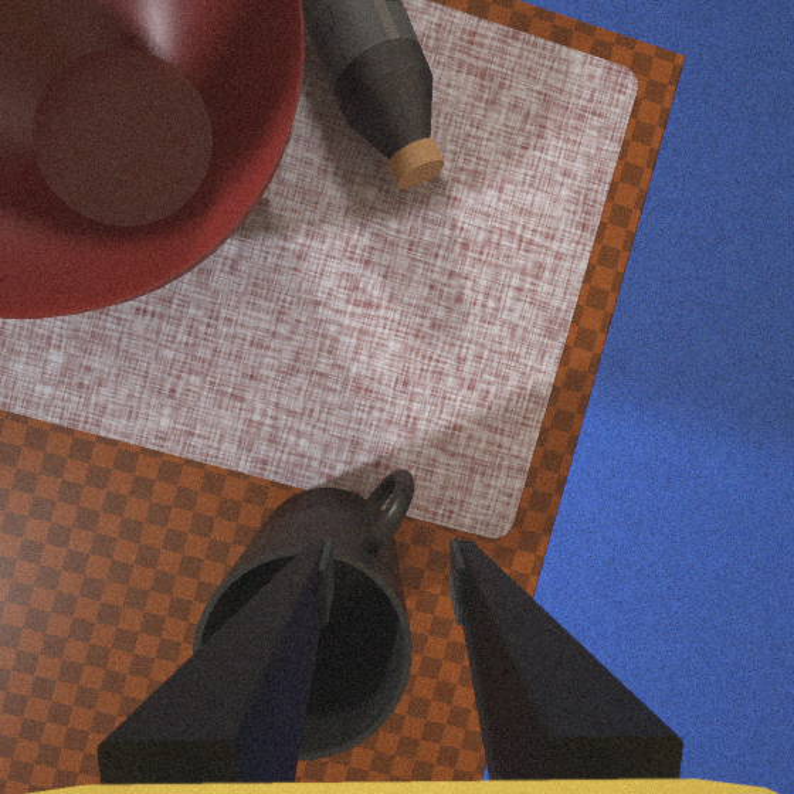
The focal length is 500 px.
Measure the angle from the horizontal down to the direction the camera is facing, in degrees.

86 deg

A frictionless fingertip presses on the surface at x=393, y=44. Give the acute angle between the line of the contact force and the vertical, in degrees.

14 deg

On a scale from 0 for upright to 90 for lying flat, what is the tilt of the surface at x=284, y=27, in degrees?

27 deg

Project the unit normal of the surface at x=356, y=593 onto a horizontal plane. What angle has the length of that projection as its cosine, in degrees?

90 deg

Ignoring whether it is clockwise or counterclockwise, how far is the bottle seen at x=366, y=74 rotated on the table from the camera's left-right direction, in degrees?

66 deg

